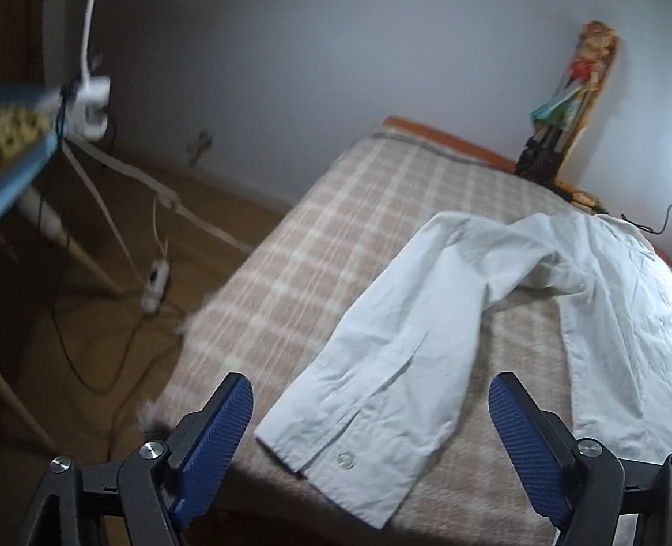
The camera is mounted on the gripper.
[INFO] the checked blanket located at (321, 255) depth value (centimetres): 33.0
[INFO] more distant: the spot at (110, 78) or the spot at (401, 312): spot at (110, 78)
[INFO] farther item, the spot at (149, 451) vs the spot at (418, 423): spot at (418, 423)
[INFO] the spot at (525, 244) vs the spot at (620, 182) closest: spot at (525, 244)
